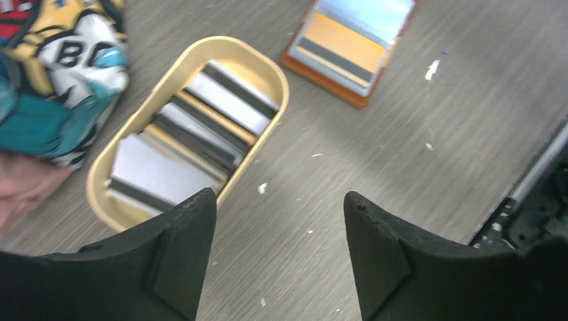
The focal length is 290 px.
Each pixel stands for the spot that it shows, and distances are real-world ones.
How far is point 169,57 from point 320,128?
0.563 feet

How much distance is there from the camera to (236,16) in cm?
31.1

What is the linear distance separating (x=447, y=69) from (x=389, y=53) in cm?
7.4

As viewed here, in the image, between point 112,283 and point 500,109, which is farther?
point 500,109

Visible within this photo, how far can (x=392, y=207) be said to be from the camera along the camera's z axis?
29.5 centimetres

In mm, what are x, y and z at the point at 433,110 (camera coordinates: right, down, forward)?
(165, -57, 318)

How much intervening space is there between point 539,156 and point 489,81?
10.0 cm

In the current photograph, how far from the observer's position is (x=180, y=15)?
304mm

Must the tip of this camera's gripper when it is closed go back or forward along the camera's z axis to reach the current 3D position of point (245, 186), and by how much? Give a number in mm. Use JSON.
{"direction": "forward", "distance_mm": 133}

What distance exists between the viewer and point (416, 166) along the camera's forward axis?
30.5cm

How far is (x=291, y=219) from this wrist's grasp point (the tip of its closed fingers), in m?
0.14

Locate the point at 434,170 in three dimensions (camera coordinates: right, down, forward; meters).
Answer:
(0.160, 0.008, 0.307)

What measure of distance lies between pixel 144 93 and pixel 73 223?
0.14m

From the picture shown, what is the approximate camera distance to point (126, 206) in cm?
25.2

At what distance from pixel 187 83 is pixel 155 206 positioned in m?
0.12

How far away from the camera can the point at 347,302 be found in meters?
0.28

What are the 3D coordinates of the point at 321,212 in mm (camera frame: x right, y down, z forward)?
(37, 50, 287)

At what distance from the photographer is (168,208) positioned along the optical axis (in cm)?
24.3

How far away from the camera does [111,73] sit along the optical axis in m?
0.24

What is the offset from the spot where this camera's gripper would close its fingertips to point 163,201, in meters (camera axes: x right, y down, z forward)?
(-0.099, 0.015, 0.094)

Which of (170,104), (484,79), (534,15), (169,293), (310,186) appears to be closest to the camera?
(169,293)

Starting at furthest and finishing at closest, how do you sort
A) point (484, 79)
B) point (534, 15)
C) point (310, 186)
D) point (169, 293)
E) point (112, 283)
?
point (534, 15), point (484, 79), point (310, 186), point (169, 293), point (112, 283)

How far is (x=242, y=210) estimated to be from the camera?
0.28 metres

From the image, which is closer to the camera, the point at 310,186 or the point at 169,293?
the point at 169,293

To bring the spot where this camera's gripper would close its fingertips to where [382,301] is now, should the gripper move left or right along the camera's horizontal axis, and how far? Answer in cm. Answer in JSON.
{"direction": "right", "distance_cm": 3.4}

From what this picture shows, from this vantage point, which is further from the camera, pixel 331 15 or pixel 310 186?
pixel 331 15

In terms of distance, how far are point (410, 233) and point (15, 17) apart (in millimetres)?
365
